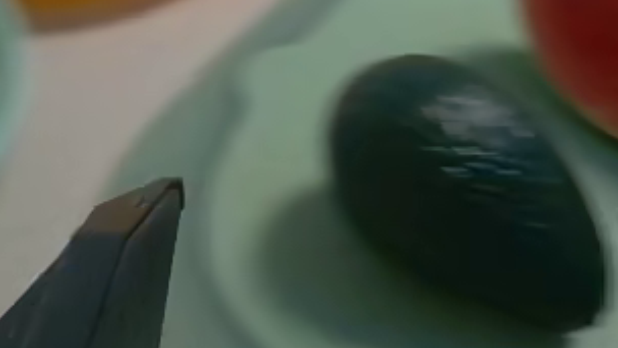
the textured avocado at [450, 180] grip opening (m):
0.05
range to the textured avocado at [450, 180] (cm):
19
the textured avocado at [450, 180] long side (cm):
8
